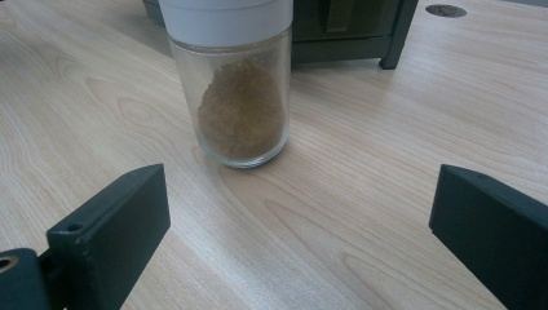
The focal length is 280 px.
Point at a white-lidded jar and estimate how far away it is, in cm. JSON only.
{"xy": [229, 34], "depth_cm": 10.6}
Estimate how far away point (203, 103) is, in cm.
13.5
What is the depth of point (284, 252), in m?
0.132
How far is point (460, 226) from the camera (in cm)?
8.0
